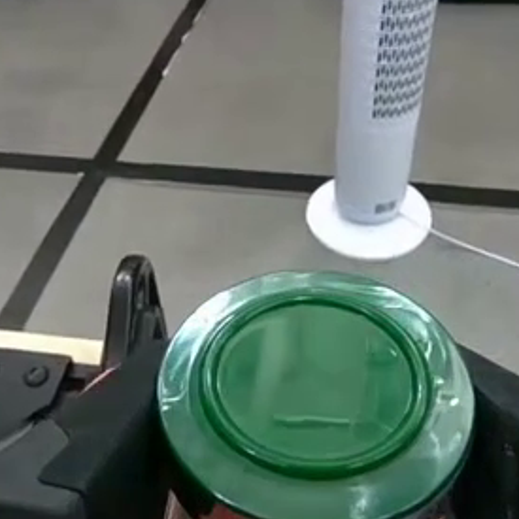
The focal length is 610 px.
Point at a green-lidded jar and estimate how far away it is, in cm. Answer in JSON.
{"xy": [316, 393], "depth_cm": 8.1}
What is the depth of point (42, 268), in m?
1.465
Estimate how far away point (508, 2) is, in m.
2.192
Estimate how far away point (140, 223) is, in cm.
154.8
